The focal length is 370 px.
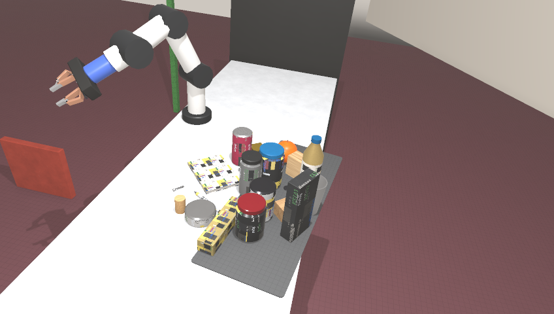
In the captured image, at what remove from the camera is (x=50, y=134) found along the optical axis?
2.421 m

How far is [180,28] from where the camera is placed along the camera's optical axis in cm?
119.5

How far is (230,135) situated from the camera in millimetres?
1402

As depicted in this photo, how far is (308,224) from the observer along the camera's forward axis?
102.0cm

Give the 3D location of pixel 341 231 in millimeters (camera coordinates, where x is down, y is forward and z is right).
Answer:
(398, 1944, 343)

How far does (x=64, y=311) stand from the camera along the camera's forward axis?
762mm

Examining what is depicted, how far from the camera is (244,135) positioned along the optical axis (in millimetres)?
1181

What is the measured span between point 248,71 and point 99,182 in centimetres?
105.3

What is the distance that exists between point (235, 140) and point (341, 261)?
926 mm

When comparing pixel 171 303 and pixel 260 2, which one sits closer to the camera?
pixel 171 303

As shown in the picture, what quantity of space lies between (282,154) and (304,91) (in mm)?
805

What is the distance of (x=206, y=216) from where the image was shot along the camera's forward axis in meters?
0.981

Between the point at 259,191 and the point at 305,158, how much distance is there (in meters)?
0.196

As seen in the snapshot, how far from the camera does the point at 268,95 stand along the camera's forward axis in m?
1.735

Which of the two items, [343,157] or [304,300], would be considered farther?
[343,157]

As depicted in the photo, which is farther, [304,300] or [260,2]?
[260,2]

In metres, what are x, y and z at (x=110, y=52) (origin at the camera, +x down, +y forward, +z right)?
(-0.302, 1.051, -0.480)
